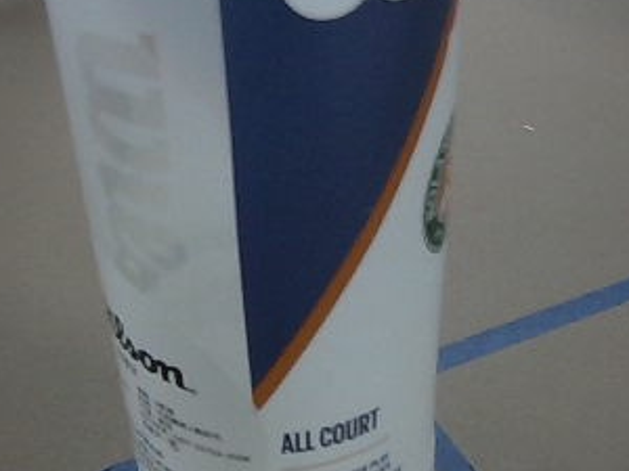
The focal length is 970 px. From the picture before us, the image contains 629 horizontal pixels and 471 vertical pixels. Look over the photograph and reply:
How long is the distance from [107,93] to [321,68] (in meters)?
0.035

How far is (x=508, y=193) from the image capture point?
0.395m

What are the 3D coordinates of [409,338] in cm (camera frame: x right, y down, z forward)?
(2.0, 2.1, 19.9)

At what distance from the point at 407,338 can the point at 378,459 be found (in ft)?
0.107

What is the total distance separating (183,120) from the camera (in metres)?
0.154

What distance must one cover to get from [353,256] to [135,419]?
0.240 feet

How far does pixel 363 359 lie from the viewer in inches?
7.52

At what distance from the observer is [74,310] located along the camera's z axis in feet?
1.117

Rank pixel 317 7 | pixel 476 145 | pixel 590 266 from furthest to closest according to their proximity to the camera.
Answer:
1. pixel 476 145
2. pixel 590 266
3. pixel 317 7

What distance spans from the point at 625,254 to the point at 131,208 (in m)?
0.243

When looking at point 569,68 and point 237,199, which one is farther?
point 569,68

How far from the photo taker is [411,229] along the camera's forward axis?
0.590 ft

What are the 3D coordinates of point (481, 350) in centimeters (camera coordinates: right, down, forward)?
(5.5, 3.8, 32.1)

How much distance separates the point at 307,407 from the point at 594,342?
0.528 ft

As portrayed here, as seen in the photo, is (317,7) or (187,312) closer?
(317,7)

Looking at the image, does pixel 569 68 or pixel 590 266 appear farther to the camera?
pixel 569 68

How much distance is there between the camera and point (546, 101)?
0.458 meters

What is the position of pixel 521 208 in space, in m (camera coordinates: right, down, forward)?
(0.082, -0.011, 0.387)

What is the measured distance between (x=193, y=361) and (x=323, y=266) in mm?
34

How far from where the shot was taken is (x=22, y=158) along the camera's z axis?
1.388 feet

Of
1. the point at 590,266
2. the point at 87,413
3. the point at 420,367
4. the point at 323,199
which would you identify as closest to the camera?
the point at 323,199

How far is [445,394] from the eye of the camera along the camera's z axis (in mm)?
305

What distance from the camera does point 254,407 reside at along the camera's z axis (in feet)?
0.626
